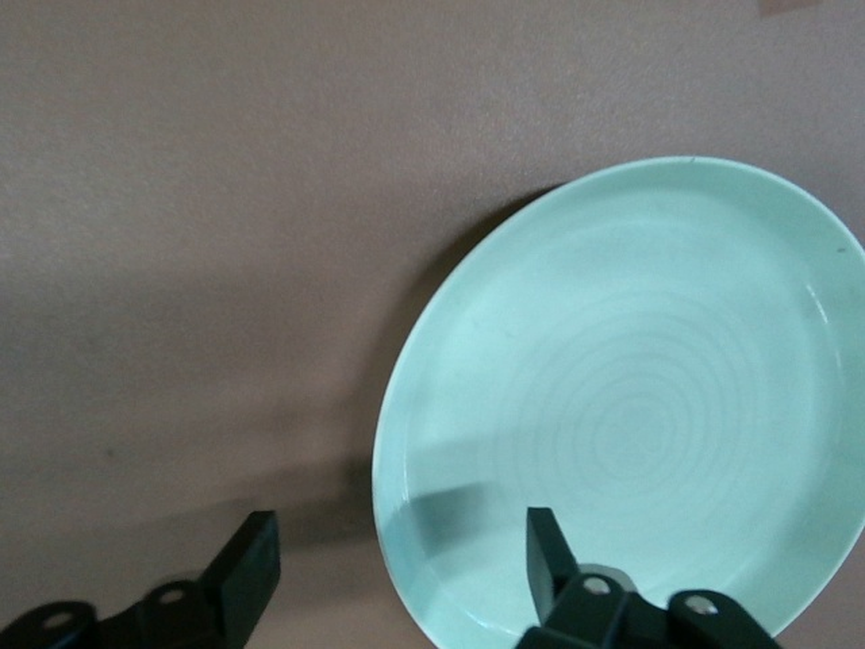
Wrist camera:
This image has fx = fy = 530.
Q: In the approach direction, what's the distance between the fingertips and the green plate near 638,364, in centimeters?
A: 1.6 cm
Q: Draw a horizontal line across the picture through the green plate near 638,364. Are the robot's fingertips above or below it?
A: below
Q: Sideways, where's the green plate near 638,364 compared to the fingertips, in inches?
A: right: 3.1 in
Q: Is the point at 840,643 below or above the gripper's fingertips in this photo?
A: below
